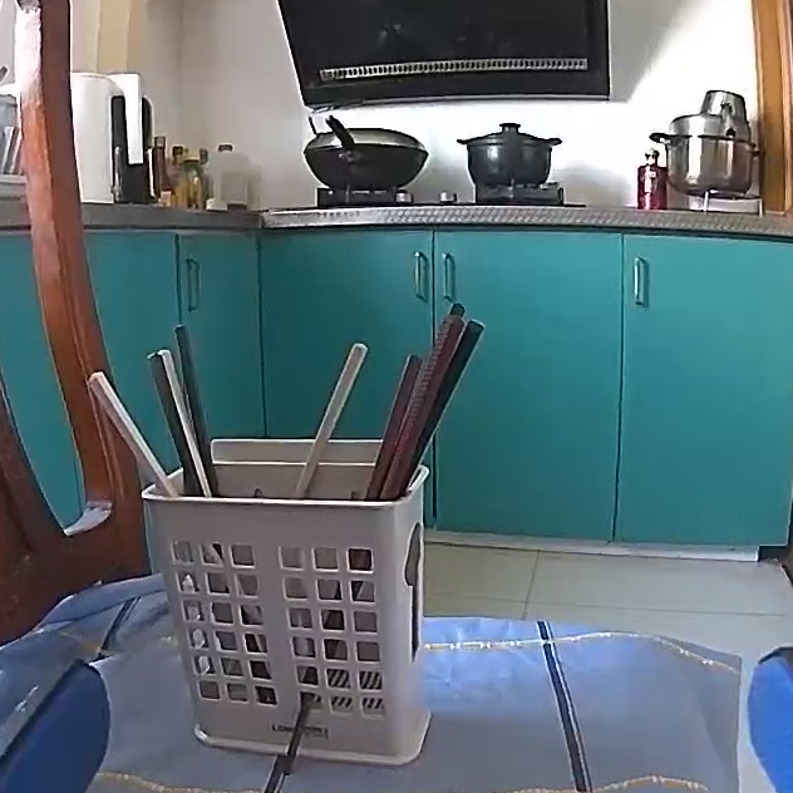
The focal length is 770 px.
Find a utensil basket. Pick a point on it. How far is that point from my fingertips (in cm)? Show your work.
Where the fingertips would meet: at (440, 654), depth: about 12.9 cm
Utensil basket: at (294, 599), depth: about 39.2 cm
Ahead = object depth - fingertip depth = 39.2 - 12.9 = 26.3 cm
Right of the fingertips: about -7.4 cm
Down from the fingertips: about 4.5 cm
Distance = sqrt(ahead^2 + right^2 + down^2) = sqrt(26.3^2 + (-7.4)^2 + 4.5^2) = 27.7 cm
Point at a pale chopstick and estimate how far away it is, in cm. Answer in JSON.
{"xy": [329, 423], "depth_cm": 44.4}
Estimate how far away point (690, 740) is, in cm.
40.6
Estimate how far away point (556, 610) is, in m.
1.54
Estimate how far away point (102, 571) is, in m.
0.53
